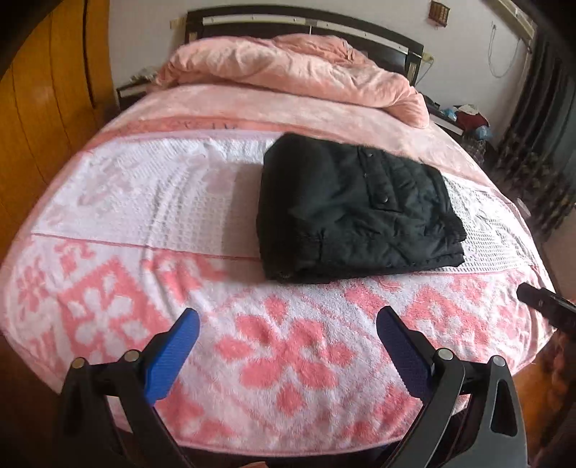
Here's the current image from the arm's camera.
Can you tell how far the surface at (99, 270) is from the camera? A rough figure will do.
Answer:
23 centimeters, roughly.
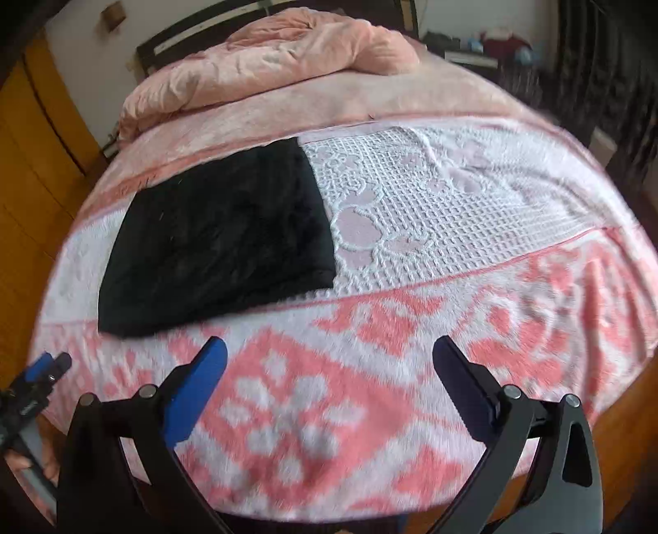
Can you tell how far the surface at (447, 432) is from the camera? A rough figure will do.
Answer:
17 centimeters, roughly.
